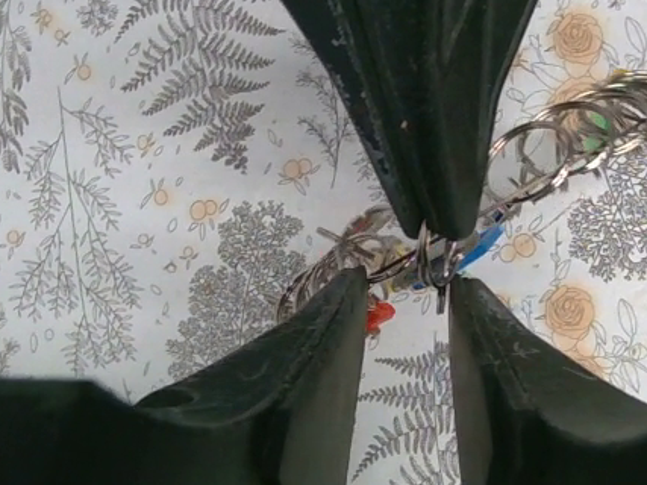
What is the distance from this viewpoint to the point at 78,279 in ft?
1.33

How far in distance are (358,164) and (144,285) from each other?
14.4cm

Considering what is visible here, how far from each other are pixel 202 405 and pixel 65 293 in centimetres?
35.9

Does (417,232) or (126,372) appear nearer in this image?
(417,232)

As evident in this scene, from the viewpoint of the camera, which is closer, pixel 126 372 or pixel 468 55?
pixel 468 55

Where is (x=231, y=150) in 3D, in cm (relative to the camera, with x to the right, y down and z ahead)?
(-5.1, -5.3, 38.0)

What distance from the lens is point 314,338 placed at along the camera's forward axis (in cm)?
10.2

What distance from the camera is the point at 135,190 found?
0.40 meters

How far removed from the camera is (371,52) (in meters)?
0.10

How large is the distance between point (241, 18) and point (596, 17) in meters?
0.20

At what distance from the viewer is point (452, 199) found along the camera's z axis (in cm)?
11.7

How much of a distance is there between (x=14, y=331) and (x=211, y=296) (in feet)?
0.41

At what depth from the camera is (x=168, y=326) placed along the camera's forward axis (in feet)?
1.29

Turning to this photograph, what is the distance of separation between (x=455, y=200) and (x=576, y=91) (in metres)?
0.25

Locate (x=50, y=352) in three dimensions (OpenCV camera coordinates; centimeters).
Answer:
(-15.9, 6.4, 41.3)

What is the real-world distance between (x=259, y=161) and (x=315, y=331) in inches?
10.96

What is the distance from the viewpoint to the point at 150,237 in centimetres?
39.4

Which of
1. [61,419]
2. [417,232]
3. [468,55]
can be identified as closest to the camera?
[61,419]

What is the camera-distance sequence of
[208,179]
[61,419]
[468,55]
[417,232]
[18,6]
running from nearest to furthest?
[61,419], [468,55], [417,232], [208,179], [18,6]

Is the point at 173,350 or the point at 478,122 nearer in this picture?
the point at 478,122

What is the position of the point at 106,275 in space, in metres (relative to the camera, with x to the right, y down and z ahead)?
(-0.125, 0.018, 0.402)

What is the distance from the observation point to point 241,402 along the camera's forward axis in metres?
0.08

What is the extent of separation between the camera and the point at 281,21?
36.9cm
